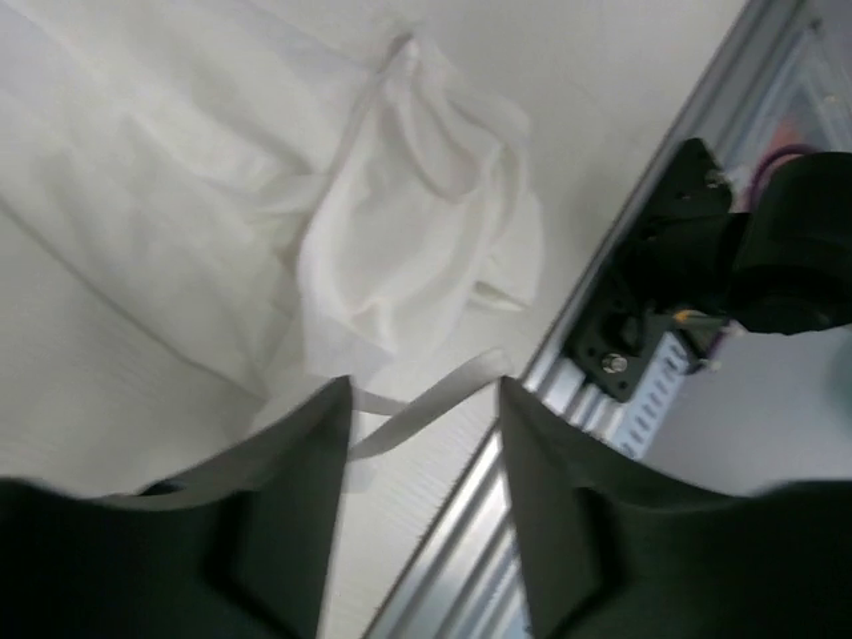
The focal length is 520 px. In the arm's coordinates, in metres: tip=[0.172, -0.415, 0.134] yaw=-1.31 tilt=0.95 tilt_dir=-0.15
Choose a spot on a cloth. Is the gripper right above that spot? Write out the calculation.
Cloth: at (270, 207)
Where the gripper would land: (311, 356)
Error right in the picture ≈ -0.016 m
Error up in the picture ≈ 0.071 m
Picture right, in the arm's axes = (cos(yaw), sin(yaw)) = (cos(-1.31), sin(-1.31)) = (0.258, -0.966)
Picture up, in the arm's axes = (-sin(yaw), cos(yaw)) = (0.966, 0.258)
Move = error right × picture right + error up × picture up = -0.016 × (0.258, -0.966) + 0.071 × (0.966, 0.258) = (0.064, 0.034) m
Target = tip + move = (0.172, -0.415) + (0.064, 0.034) = (0.236, -0.381) m
Distance to move = √(0.064² + 0.034²) = 0.072 m
Lined up (within 0.02 m)? 0.072 ≥ 0.02, so no
